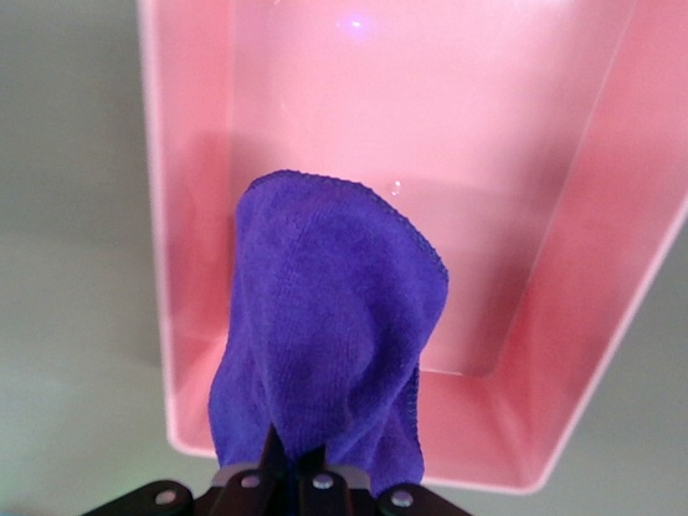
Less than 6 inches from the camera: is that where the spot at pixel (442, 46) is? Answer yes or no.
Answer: no
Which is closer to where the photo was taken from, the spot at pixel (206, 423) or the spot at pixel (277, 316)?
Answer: spot at pixel (277, 316)
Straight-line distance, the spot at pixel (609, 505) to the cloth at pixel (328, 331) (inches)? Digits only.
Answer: 19.1
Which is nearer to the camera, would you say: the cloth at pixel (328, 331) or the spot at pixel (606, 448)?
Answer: cloth at pixel (328, 331)
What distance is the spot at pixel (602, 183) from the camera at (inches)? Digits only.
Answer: 11.3
